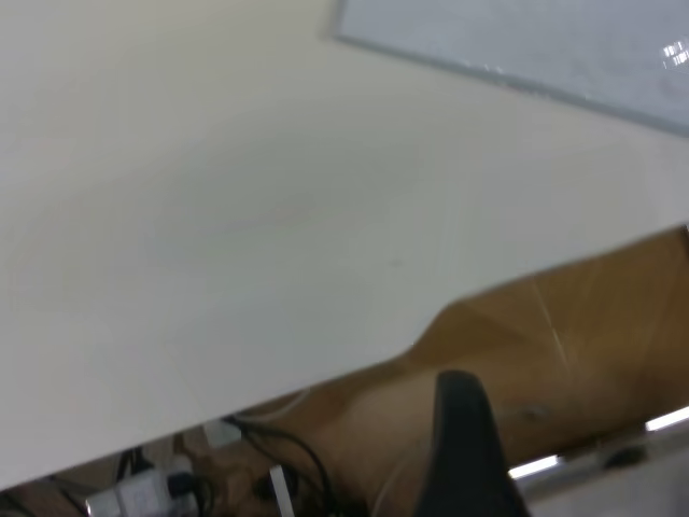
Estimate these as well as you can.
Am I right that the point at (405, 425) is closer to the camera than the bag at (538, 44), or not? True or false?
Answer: false
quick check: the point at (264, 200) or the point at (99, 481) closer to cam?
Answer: the point at (264, 200)
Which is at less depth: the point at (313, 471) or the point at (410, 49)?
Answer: the point at (410, 49)
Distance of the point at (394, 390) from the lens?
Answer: 119.5 centimeters
